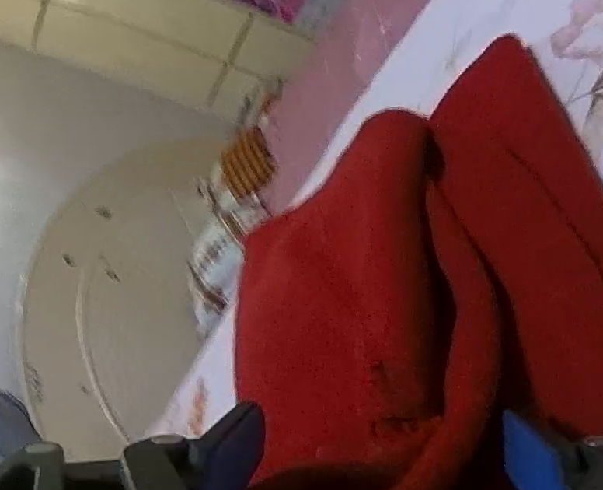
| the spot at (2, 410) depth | 1.28 metres |
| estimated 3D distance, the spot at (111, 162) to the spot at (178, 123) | 0.47 metres |
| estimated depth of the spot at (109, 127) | 2.34 metres |
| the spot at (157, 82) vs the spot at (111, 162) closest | The spot at (111, 162) |
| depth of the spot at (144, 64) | 2.54 metres |
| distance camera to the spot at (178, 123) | 2.58 metres |
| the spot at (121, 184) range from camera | 2.08 metres |
